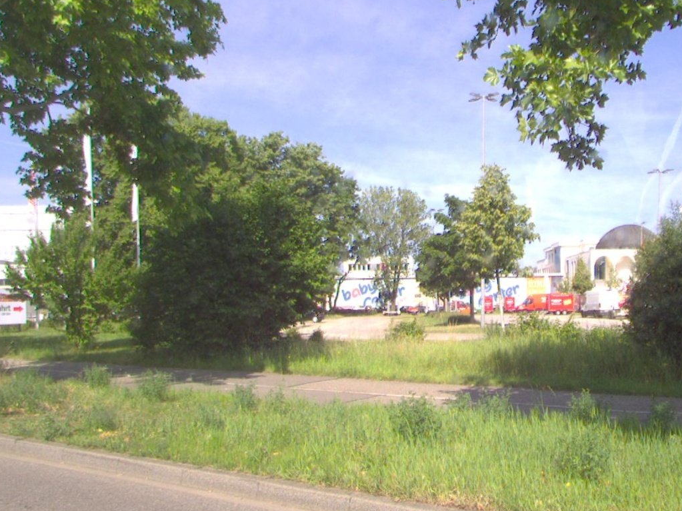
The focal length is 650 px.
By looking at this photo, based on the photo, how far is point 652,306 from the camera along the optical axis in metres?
12.2

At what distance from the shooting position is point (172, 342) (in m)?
21.5

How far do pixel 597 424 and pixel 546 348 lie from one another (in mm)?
8062

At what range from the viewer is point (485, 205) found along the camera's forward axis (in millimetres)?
22603

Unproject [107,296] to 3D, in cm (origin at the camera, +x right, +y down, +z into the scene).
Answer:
(-865, 154, 2604)

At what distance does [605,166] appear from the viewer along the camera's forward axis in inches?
265

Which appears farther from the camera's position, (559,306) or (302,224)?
(559,306)

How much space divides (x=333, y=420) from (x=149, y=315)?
15008 millimetres

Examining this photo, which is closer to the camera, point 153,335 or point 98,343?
point 153,335

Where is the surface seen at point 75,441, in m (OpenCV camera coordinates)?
(-2.93, 2.01, 7.63)

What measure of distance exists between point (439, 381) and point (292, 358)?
495cm

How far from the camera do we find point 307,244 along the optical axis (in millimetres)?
22303

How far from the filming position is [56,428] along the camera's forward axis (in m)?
8.02

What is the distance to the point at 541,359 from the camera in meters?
13.5

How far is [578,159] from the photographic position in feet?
22.0

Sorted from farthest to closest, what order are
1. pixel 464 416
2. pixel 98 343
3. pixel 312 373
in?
pixel 98 343
pixel 312 373
pixel 464 416

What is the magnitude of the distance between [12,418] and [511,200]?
1770 centimetres

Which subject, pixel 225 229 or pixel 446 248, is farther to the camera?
pixel 446 248

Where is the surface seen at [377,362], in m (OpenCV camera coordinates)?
(0.87, 2.45, 15.57)

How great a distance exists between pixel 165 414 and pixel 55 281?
59.0 ft

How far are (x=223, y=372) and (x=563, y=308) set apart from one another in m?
65.4

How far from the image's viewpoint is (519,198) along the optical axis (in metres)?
23.1

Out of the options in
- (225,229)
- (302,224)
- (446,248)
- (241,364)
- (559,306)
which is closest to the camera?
(241,364)
